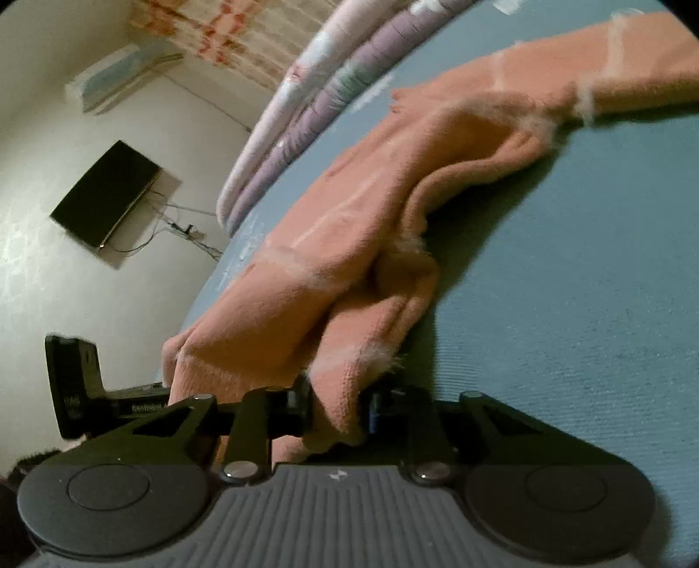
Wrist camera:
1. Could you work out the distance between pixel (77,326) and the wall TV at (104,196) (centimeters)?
Close to 81.0 centimeters.
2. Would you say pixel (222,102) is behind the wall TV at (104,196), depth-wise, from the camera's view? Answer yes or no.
Yes.
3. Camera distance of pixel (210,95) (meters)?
Somewhere near 2.333 meters.
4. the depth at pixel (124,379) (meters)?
I'd estimate 1.513 meters.
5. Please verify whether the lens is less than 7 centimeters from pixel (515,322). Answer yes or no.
No.
